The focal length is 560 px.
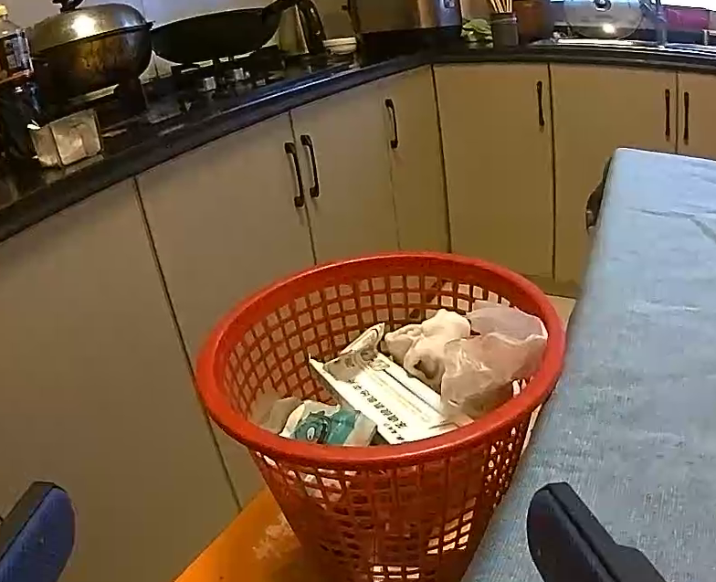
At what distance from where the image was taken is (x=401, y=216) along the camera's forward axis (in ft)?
4.917

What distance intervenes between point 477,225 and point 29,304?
56.48 inches

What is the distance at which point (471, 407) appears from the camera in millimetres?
292

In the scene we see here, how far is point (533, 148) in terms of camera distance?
1558 millimetres

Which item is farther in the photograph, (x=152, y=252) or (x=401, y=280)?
(x=152, y=252)

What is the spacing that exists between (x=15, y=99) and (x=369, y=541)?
76.4 centimetres

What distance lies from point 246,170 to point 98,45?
1.171ft

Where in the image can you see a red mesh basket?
(380, 441)

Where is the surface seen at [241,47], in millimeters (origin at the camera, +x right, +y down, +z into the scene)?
(-254, -559, 1178)

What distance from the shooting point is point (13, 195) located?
0.579m

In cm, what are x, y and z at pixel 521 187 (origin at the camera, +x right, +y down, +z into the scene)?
(49.7, -31.5, 163.8)

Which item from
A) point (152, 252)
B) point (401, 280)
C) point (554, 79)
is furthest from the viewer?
point (554, 79)

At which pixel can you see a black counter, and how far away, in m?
[33, 195], 0.578 m

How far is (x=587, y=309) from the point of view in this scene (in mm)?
317

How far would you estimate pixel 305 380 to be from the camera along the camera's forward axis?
1.327 feet

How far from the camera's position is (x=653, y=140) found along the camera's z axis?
4.498 ft

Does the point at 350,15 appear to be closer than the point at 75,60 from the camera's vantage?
No

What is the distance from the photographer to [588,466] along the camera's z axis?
21.0 centimetres

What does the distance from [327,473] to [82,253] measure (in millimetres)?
547
